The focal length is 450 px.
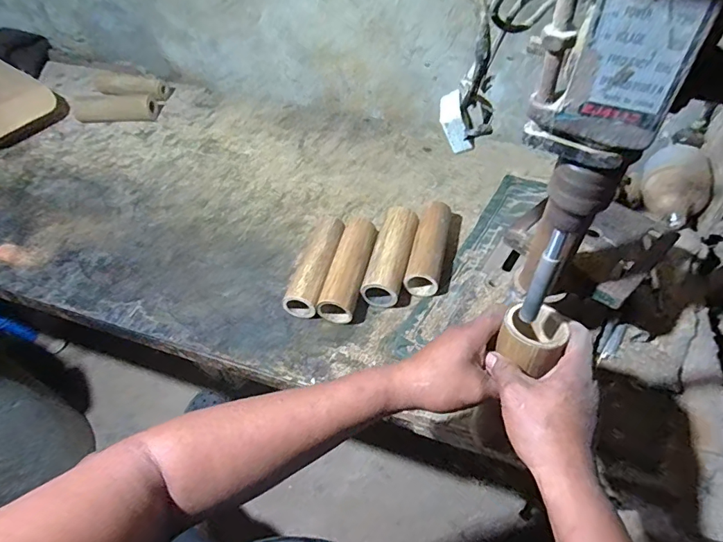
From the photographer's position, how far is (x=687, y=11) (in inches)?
8.15

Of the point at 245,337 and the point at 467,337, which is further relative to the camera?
the point at 245,337

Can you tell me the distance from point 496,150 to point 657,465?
650 mm

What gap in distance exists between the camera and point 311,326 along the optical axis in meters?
0.681

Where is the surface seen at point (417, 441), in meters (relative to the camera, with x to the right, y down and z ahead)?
(0.126, 0.386, 1.036)

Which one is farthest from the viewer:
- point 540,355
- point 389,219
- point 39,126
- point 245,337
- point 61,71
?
point 61,71

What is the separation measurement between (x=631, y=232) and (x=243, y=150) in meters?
0.743

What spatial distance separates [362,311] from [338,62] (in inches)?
24.61

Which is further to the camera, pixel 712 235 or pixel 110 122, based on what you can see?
pixel 110 122

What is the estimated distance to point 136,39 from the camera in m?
1.120

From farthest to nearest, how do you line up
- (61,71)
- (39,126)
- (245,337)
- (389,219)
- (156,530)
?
(61,71)
(39,126)
(389,219)
(245,337)
(156,530)

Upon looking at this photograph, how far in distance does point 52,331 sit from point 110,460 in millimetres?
1161

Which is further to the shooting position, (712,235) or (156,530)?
(712,235)

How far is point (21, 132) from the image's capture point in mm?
997

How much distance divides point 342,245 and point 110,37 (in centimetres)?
94.2

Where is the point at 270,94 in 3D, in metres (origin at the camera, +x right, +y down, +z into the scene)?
(-0.227, -0.439, 1.126)

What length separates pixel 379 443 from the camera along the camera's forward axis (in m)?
1.047

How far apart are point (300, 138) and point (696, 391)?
829 mm

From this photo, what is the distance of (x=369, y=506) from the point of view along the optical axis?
0.994 metres

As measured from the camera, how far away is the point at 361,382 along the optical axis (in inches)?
16.62

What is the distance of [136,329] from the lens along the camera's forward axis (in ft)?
2.270

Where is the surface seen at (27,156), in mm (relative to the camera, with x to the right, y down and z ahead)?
(-754, -258, 1002)

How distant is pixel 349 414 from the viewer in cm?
41.0
